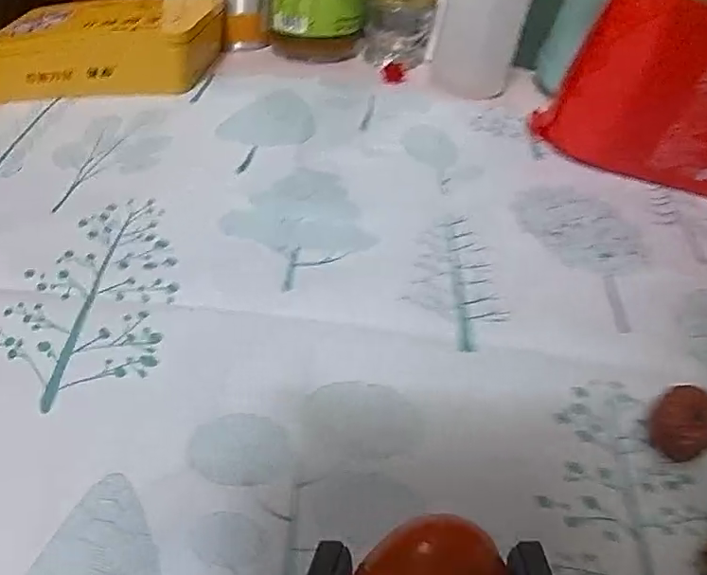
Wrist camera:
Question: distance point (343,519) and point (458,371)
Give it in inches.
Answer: 3.1 inches.

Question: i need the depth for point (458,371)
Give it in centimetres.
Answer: 22.4 centimetres.

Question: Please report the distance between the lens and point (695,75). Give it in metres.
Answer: 0.301 metres.

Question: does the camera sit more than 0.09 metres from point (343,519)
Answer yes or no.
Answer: Yes.

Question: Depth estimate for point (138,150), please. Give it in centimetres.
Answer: 32.5 centimetres.

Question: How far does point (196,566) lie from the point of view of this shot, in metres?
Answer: 0.157 metres.

